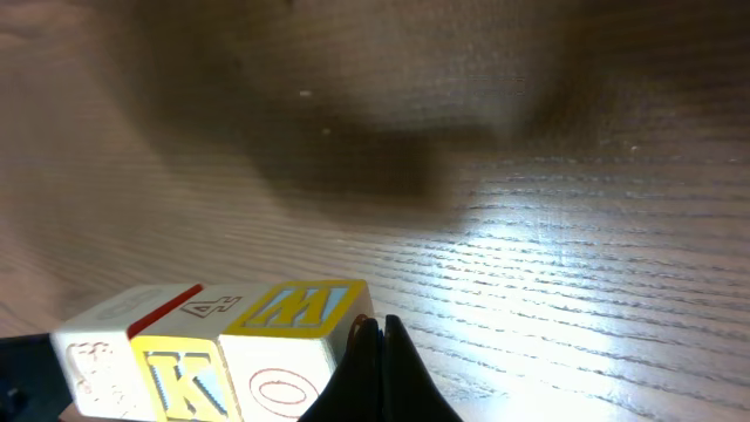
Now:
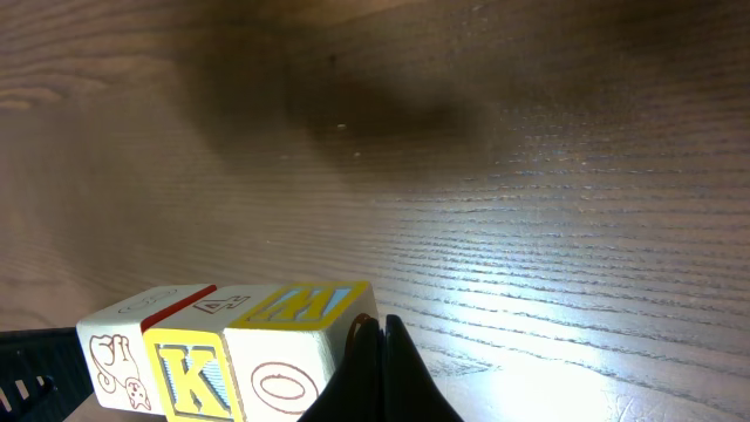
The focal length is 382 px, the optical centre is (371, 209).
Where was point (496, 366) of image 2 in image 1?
[501, 392]
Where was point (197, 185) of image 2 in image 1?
[141, 167]
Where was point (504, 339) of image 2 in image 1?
[511, 363]
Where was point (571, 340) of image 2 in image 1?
[598, 371]
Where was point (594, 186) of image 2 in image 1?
[646, 181]
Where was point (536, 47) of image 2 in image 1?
out of view
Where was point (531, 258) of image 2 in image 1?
[551, 270]
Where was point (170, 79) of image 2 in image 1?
[94, 32]
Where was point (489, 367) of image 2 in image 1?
[492, 393]
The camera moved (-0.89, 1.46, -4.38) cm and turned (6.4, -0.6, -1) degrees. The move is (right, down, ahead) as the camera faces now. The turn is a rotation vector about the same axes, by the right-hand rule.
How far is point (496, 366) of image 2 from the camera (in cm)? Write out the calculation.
Same point in image 1: (501, 392)
Lens distortion: small
Corrected for the turn = (501, 392) rotated by (-6.4, 0.6, 1) degrees = (510, 451)
Shift in y = 451 - 366 = 85 px
Pixels from centre = 451 - 209 = 242 px
Depth = (focal length * move down - pixels from centre * move ahead) / shift = (382 * 1.46 - 242 * (-4.38)) / 85 = (557.72 - (-1059.96)) / 85 = 1617.68 / 85 = 19.0 cm
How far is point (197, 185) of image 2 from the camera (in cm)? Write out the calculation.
Same point in image 1: (141, 167)
Lens distortion: small
Corrected for the turn = (141, 167) rotated by (-6.4, 0.6, 1) degrees = (148, 206)
Shift in x = 148 - 197 = -49 px
Pixels from centre = 148 - 371 = -223 px
Depth = (focal length * move right - pixels from centre * move ahead) / shift = (382 * (-0.89) - (-223) * (-4.38)) / (-49) = (-339.98 - 976.74) / (-49) = -1316.72 / (-49) = 26.9 cm
